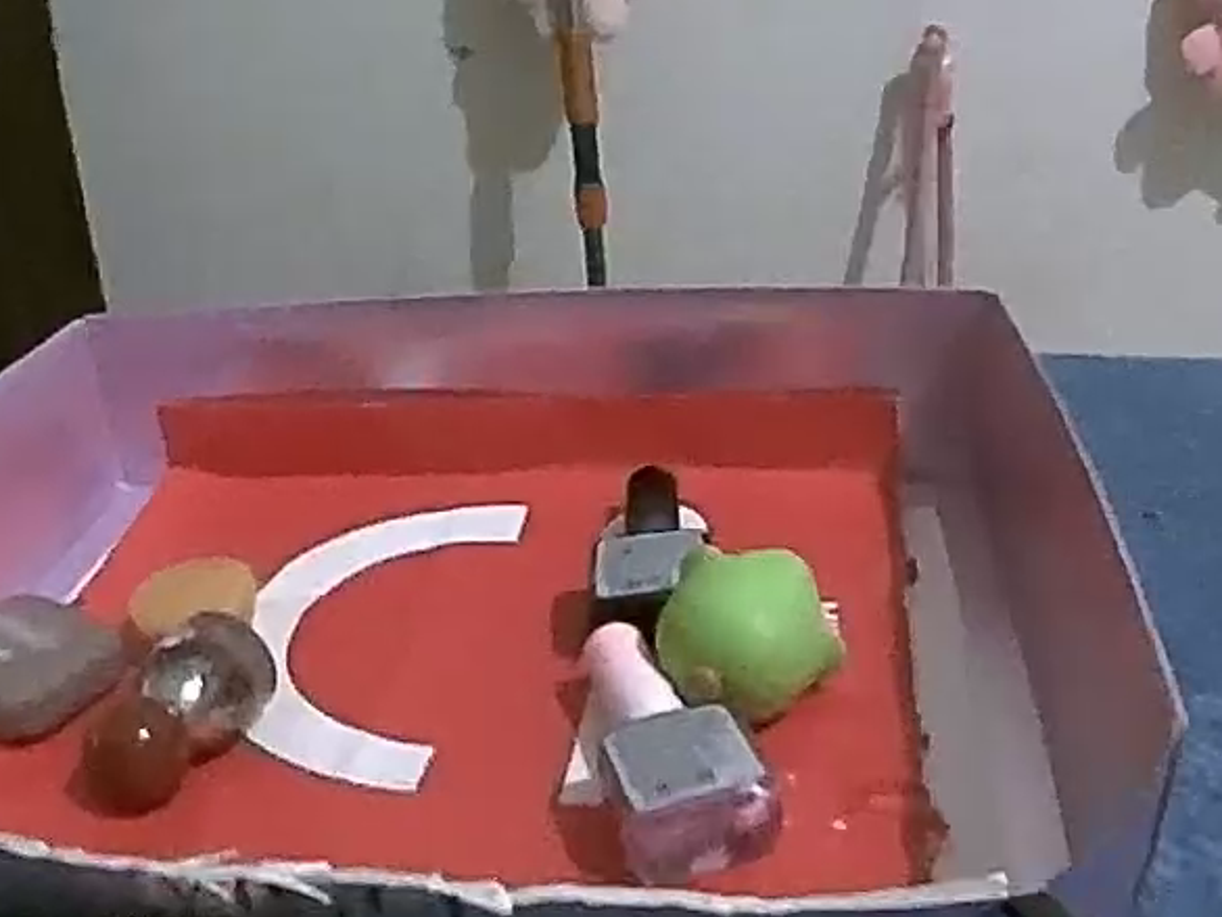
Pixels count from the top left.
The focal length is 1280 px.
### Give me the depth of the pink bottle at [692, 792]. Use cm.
Roughly 25.7 cm.

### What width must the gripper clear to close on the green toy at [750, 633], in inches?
About 1.7 in.

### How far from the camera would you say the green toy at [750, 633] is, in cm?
The depth is 29.0 cm.

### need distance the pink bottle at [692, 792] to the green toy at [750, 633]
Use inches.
Best guess: 1.9 in.

